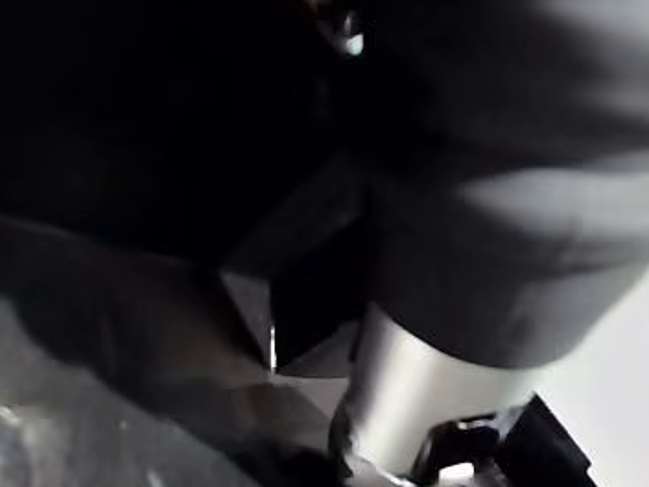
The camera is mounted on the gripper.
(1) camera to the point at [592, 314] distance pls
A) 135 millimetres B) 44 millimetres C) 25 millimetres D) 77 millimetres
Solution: D)
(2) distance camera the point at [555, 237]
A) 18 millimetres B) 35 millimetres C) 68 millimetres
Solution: C)
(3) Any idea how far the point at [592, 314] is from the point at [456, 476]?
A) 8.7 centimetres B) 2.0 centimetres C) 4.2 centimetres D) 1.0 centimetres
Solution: C)
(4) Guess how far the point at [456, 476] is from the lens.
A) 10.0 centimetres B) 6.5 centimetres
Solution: A)
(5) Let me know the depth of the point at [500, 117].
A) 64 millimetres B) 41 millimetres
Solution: A)
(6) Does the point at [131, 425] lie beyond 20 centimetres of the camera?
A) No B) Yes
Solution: A)
